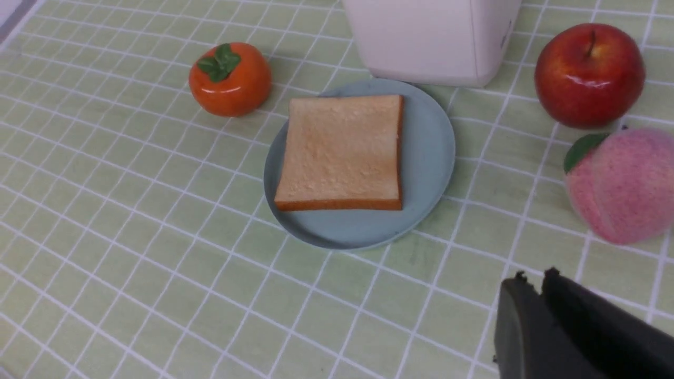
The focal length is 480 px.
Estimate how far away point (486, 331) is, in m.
0.361
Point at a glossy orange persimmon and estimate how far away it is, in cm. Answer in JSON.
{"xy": [230, 72], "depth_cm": 51.3}
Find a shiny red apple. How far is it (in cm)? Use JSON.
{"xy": [591, 71], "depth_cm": 36.3}
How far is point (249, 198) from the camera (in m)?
0.498
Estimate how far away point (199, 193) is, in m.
0.523
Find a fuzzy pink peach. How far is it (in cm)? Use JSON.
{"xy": [621, 179], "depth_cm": 31.6}
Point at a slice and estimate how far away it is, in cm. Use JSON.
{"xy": [340, 175], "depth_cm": 43.8}
